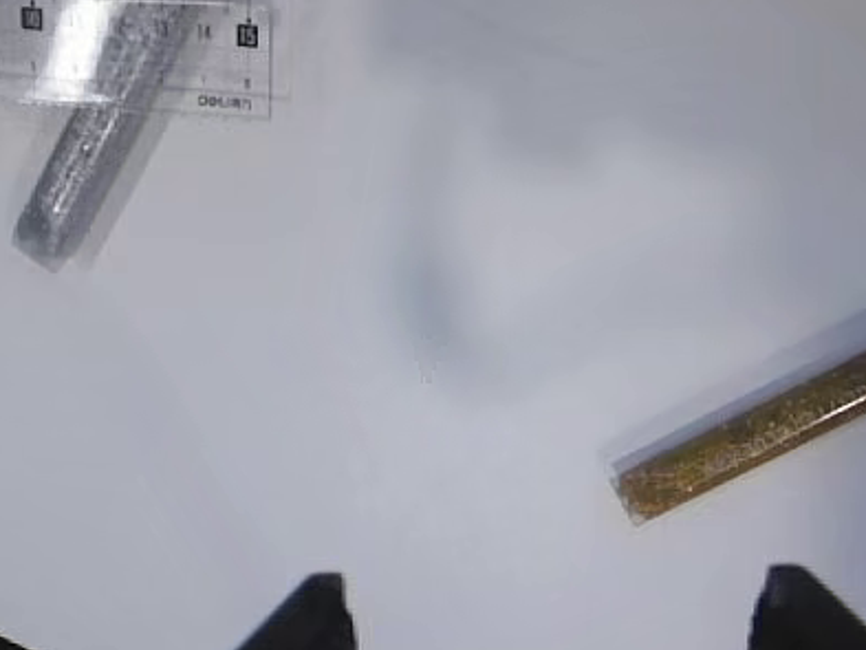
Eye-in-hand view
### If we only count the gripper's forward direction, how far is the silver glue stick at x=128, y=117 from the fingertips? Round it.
0.17 m

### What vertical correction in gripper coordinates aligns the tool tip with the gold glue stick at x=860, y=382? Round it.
down 0.04 m

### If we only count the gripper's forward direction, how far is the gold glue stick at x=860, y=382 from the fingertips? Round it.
0.14 m

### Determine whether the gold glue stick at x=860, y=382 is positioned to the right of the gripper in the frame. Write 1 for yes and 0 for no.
1

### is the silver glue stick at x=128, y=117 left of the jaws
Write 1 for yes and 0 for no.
1

